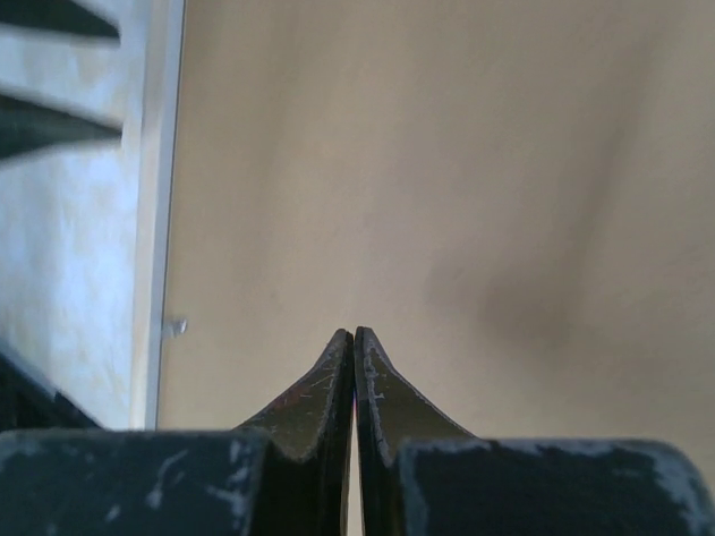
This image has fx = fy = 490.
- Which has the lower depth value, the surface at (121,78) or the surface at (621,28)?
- the surface at (621,28)
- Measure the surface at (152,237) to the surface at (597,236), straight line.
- approx. 23.4 centimetres
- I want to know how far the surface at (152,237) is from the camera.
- approx. 28.4 centimetres
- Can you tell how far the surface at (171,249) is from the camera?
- approx. 26.8 centimetres
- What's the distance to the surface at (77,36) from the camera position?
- approx. 22.6 centimetres
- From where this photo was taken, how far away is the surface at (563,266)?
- approx. 16.7 centimetres
